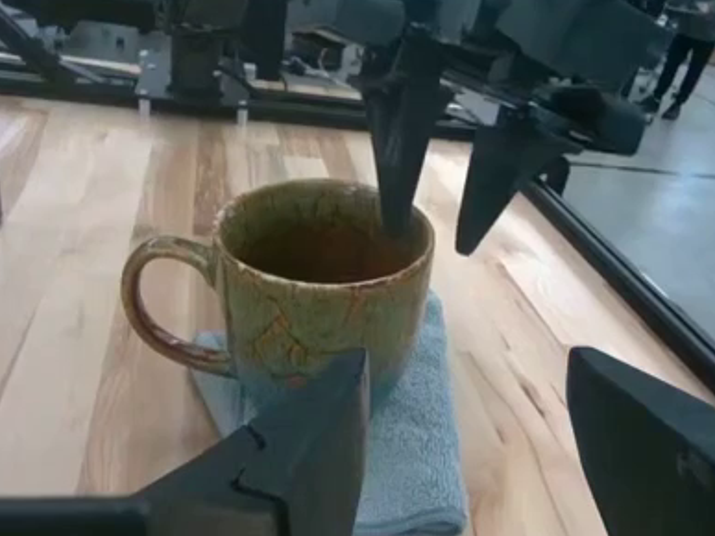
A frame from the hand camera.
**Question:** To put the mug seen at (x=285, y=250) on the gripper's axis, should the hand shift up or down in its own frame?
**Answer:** down

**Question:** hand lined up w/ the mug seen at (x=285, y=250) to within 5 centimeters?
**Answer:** nope

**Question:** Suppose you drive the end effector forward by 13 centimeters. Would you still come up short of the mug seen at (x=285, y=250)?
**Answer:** yep

